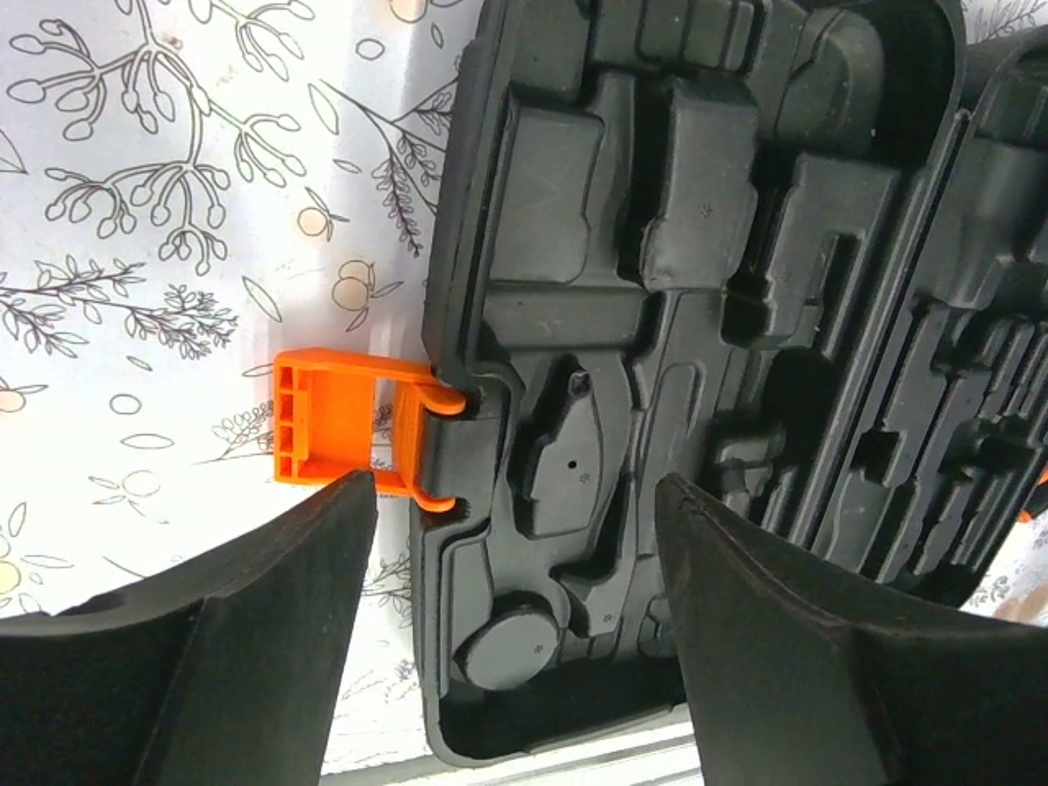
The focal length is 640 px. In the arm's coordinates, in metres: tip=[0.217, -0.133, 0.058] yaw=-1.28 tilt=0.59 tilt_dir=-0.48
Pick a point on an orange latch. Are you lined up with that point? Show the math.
Orange latch: at (325, 385)
Where the gripper would land: (487, 450)
Error right in the picture ≈ -0.034 m
Error up in the picture ≈ 0.011 m
Picture right, in the arm's axes = (cos(yaw), sin(yaw)) = (cos(-1.28), sin(-1.28)) = (0.287, -0.958)
Picture up, in the arm's axes = (-sin(yaw), cos(yaw)) = (0.958, 0.287)
Move = error right · picture right + error up · picture up = -0.034 · (0.287, -0.958) + 0.011 · (0.958, 0.287) = (0.001, 0.036) m
Target = tip + move = (0.217, -0.133) + (0.001, 0.036) = (0.218, -0.097) m
Distance to move = √(0.001² + 0.036²) = 0.036 m
Lined up (within 0.02 m)? 0.036 ≥ 0.02, so no
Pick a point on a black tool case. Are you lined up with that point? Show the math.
Black tool case: at (740, 244)
Where the gripper would land: (487, 450)
Error right in the picture ≈ 0.078 m
Error up in the picture ≈ 0.044 m
Picture right, in the arm's axes = (cos(yaw), sin(yaw)) = (cos(-1.28), sin(-1.28)) = (0.287, -0.958)
Picture up, in the arm's axes = (-sin(yaw), cos(yaw)) = (0.958, 0.287)
Move = error right · picture right + error up · picture up = 0.078 · (0.287, -0.958) + 0.044 · (0.958, 0.287) = (0.065, -0.062) m
Target = tip + move = (0.217, -0.133) + (0.065, -0.062) = (0.282, -0.195) m
Distance to move = √(0.065² + (-0.062)²) = 0.090 m
Lined up (within 0.02 m)? 0.090 ≥ 0.02, so no
